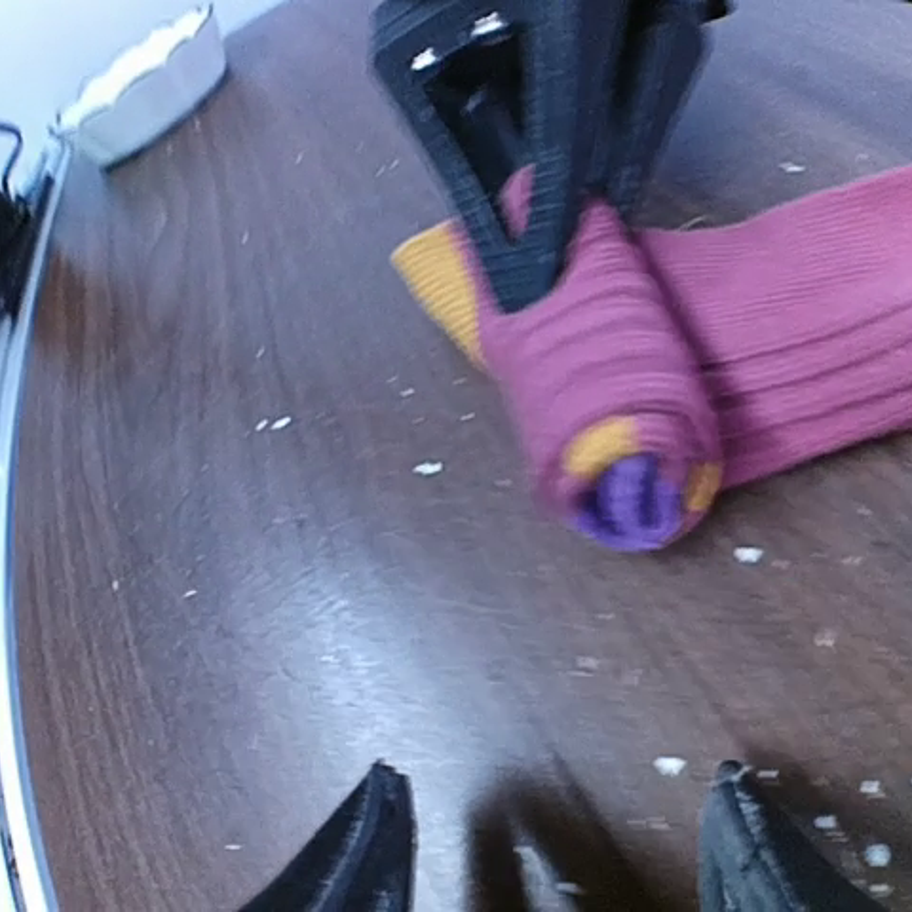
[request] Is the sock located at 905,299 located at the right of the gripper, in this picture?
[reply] yes
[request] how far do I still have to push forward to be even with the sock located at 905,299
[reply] roughly 2.5 inches
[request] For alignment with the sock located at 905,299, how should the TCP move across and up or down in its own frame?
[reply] right by 3.0 inches and up by 2.7 inches
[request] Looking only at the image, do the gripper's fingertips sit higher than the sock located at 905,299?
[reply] no
